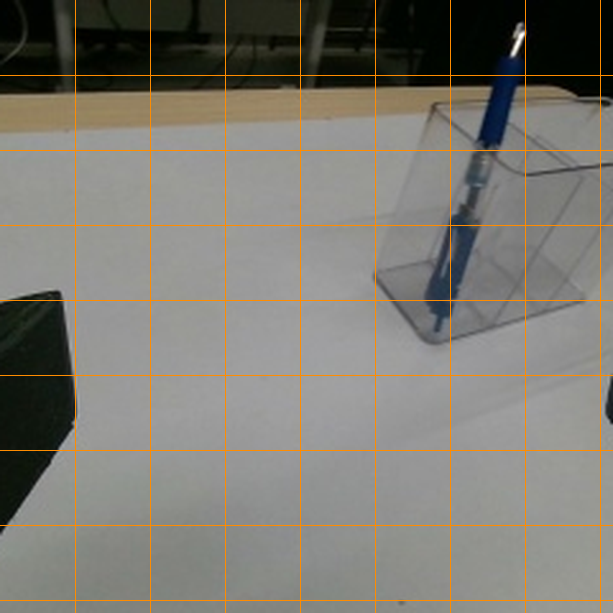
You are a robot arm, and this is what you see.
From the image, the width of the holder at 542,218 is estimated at 162 mm.
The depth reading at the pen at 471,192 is 237 mm.
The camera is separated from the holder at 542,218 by 243 mm.
